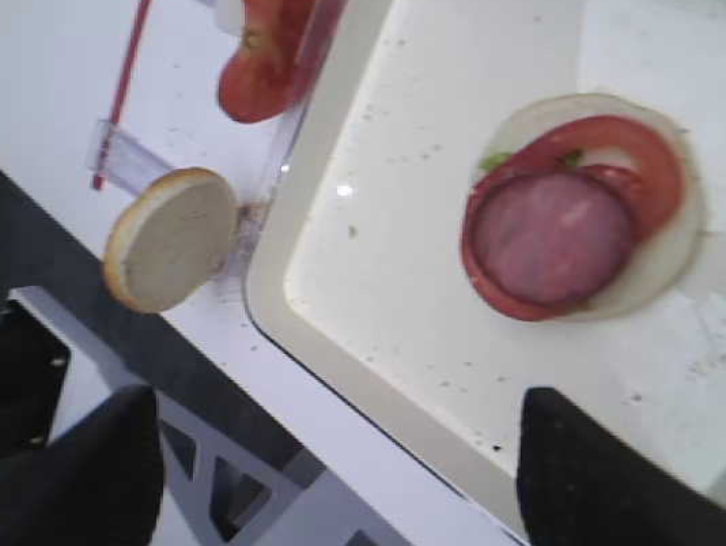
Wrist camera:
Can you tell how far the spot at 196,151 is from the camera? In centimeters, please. It's about 41.9 cm away.
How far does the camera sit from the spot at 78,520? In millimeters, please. Depth: 87 mm.
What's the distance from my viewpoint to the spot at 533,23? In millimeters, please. The depth is 290 mm.
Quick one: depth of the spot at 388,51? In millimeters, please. It's roughly 332 mm from the lens.
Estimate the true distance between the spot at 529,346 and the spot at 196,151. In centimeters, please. Roughly 24.1 cm.
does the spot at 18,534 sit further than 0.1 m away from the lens No.
